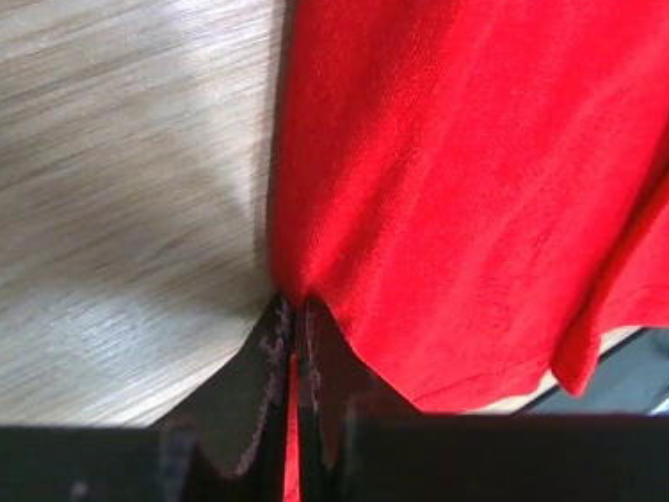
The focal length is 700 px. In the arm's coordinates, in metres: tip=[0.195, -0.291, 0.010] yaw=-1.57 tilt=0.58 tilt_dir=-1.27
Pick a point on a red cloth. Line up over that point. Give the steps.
Red cloth: at (584, 15)
Where the gripper would land: (293, 305)
Offset right in the image ≈ 0.069 m
Offset up in the image ≈ 0.051 m
Image right, in the arm's axes = (cos(yaw), sin(yaw)) = (cos(-1.57), sin(-1.57)) = (0.001, -1.000)
Image up, in the arm's axes = (-sin(yaw), cos(yaw)) = (1.000, 0.001)
Move = offset right · image right + offset up · image up = 0.069 · (0.001, -1.000) + 0.051 · (1.000, 0.001) = (0.051, -0.069) m
Target = tip + move = (0.195, -0.291) + (0.051, -0.069) = (0.246, -0.360) m
Distance to move = √(0.051² + (-0.069)²) = 0.086 m
Lined up to begin with (within 0.02 m)? 0.086 ≥ 0.02, so no
